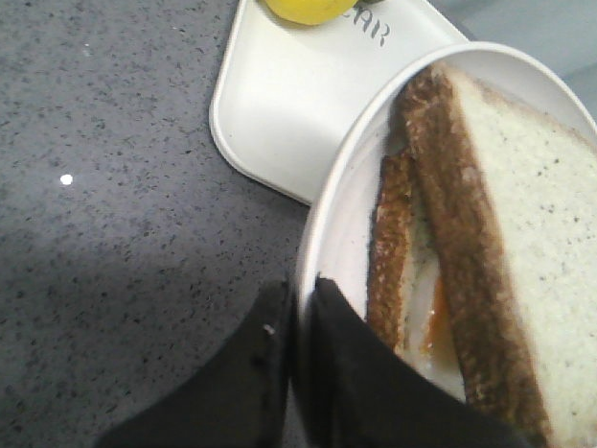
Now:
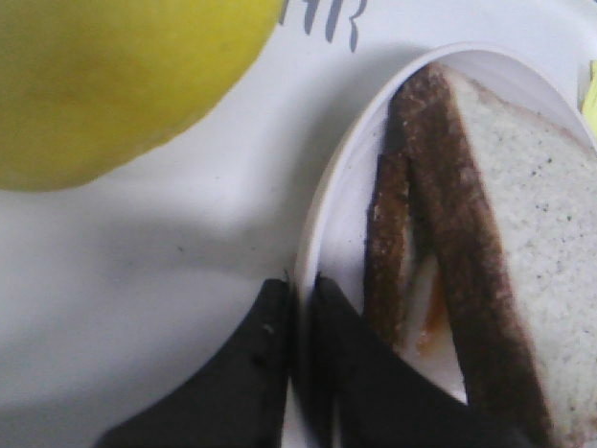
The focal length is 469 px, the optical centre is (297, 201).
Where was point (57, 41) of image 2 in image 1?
out of view
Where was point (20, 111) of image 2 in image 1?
out of view
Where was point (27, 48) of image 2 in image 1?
out of view
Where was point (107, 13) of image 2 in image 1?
out of view
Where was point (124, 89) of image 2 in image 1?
out of view
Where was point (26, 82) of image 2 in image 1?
out of view
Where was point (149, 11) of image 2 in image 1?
out of view
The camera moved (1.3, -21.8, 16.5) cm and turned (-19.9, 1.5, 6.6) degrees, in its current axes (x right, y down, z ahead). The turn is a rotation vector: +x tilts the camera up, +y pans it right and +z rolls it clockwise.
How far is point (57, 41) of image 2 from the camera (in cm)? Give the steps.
In image 1: out of view, so can't triangulate
Depth by eye: about 6.6 cm
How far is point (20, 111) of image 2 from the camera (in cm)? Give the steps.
In image 1: out of view, so can't triangulate
Depth by eye: about 6.9 cm
